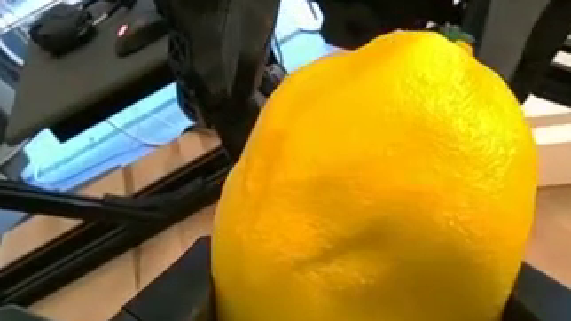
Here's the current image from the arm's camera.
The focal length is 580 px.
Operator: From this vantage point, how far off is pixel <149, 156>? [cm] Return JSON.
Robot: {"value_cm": 79.5}
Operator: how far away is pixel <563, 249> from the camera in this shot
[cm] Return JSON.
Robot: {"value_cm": 41.5}
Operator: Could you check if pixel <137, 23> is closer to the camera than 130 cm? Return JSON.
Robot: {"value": true}
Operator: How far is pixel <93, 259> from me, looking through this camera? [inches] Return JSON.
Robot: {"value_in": 25.3}
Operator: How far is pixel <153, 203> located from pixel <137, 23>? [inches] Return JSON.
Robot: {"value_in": 16.6}
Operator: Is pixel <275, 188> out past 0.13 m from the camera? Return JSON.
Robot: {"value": false}
